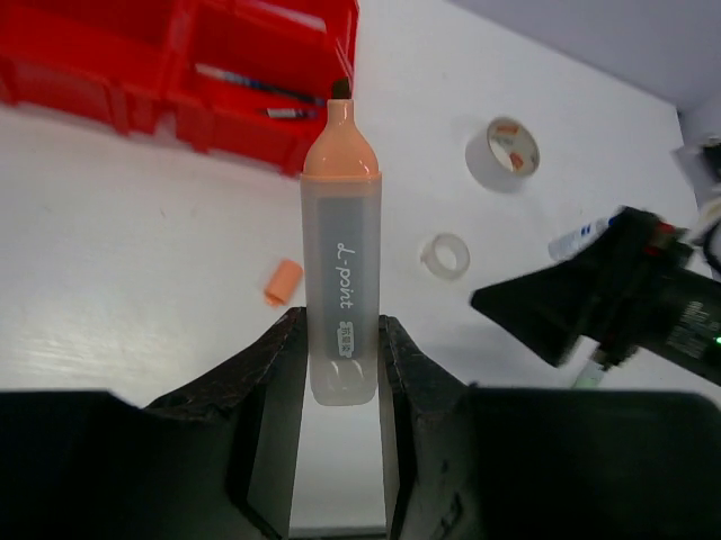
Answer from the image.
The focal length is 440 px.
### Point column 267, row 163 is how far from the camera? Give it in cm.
46.3

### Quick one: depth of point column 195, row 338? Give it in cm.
38.8

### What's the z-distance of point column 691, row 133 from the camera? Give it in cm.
84.2

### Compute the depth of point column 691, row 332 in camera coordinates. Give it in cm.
25.3

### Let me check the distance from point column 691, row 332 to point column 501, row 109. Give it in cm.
46.9

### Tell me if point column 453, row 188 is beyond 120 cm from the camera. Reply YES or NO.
NO

